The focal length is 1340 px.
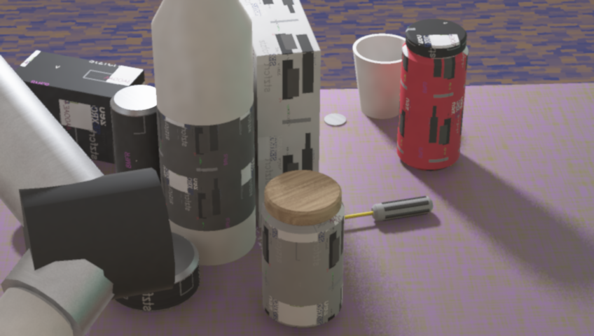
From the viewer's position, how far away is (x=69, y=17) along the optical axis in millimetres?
3374

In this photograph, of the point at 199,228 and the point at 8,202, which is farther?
the point at 199,228

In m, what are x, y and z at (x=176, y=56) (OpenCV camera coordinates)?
(-0.103, -0.095, 1.142)

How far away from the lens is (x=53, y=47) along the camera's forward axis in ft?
10.63

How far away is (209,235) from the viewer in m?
1.24

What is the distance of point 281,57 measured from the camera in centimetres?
120.9

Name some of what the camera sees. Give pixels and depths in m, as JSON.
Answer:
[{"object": "coin", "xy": [335, 120], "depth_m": 1.475}, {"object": "screwdriver", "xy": [398, 208], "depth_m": 1.313}]

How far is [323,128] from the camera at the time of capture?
146.5 cm

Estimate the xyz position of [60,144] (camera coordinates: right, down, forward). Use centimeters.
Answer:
(-17.9, -1.8, 101.3)

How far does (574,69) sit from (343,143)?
1836 millimetres

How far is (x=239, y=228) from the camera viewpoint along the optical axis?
125.1 cm

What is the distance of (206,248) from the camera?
1.25 m

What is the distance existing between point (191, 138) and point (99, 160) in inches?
9.96

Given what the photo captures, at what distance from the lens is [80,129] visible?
1.39 meters

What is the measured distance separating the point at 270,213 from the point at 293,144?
148 millimetres

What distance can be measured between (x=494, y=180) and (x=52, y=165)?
0.54 metres

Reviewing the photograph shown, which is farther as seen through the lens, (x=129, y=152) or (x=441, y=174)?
(x=441, y=174)

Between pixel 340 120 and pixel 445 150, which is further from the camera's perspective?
pixel 340 120
